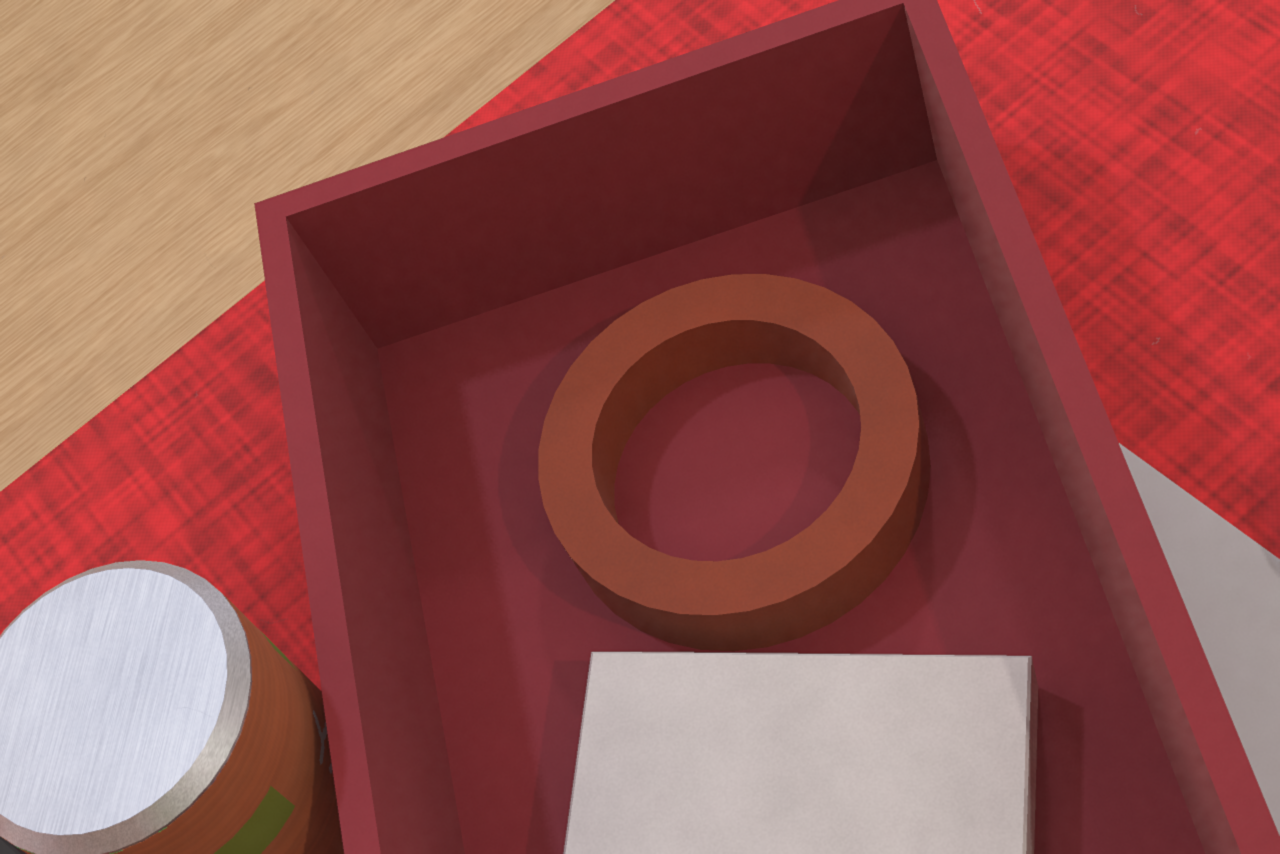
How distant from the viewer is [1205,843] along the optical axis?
1.581 ft

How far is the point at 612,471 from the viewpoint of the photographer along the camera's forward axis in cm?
58.3

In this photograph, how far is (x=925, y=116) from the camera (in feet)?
1.949

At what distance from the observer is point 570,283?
0.624m

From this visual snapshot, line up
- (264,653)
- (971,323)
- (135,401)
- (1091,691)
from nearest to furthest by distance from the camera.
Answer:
(264,653) < (1091,691) < (971,323) < (135,401)

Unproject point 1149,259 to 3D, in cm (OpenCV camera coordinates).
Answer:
(14.7, -4.8, 58.1)

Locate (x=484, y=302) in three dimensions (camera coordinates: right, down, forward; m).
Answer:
(-0.048, -0.039, 0.623)

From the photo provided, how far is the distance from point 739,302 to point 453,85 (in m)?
1.069

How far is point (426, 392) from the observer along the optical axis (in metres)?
0.618

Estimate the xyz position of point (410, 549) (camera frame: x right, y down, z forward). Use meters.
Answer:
(-0.067, 0.036, 0.589)

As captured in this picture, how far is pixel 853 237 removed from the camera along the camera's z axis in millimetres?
606

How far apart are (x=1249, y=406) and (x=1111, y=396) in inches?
1.46

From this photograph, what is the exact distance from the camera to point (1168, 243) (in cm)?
58.2

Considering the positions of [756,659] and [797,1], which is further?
[797,1]

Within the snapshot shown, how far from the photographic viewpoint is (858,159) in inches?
23.78

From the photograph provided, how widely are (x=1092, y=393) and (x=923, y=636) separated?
0.092m

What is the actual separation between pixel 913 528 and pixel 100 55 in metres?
1.337

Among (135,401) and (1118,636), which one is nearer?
(1118,636)

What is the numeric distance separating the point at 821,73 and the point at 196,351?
0.226 metres

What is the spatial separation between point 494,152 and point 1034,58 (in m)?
0.178

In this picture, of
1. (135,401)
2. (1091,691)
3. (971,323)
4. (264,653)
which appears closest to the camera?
(264,653)

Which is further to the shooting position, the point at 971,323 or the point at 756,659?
the point at 971,323

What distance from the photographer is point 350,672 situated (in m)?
0.492
